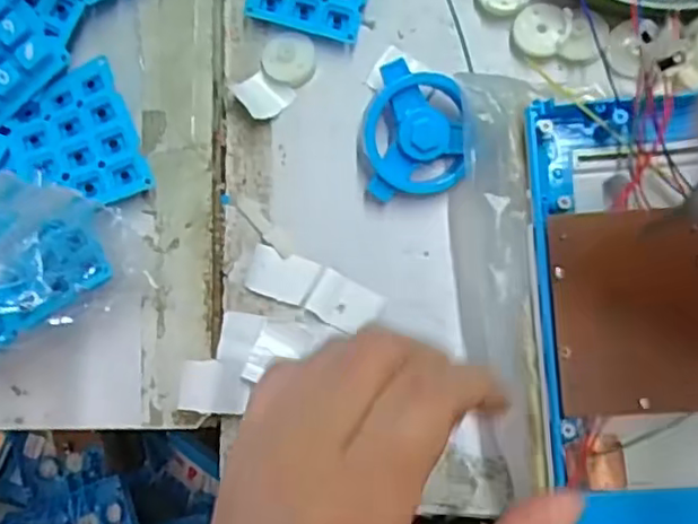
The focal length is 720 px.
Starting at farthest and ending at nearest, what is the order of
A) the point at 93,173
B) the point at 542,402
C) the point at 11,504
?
the point at 11,504
the point at 93,173
the point at 542,402

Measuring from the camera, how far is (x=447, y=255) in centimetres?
30.2

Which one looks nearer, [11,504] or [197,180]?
[197,180]

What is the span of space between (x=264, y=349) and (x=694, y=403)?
16.3 centimetres

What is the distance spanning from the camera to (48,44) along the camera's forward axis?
0.29m

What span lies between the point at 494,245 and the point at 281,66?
12.1cm

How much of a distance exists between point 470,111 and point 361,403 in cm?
12.5

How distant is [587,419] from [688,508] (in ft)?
0.17

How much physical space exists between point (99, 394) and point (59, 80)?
0.13 metres

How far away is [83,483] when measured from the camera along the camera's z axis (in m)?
0.87

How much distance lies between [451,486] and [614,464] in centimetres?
6.7

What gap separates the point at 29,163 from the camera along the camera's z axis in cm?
28.9

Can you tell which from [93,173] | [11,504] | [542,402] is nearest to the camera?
[542,402]

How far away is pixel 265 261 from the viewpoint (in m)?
0.31

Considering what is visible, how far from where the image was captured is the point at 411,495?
0.19m

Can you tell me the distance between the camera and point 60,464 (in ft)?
2.88

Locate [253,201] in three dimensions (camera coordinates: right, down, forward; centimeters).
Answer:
(-4.1, -2.6, 31.0)

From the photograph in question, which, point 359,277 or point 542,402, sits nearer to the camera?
point 542,402

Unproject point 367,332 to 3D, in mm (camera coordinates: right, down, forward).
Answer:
(6, 23, 230)

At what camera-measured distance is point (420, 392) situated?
0.20m

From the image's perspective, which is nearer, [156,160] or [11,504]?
[156,160]

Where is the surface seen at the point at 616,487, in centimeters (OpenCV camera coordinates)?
(9.5, 8.0, 25.4)

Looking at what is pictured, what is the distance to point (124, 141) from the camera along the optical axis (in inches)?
11.51
